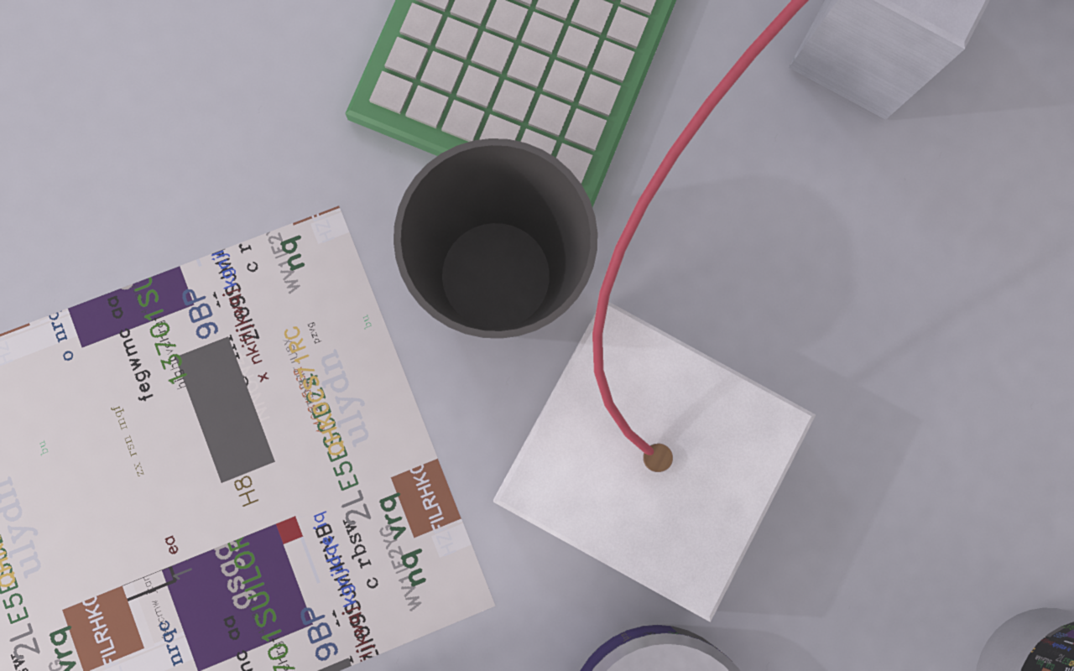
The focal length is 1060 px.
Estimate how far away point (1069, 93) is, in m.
0.550
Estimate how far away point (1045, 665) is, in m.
0.457
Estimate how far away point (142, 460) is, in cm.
50.8
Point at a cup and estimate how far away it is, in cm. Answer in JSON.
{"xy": [495, 238], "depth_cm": 52.5}
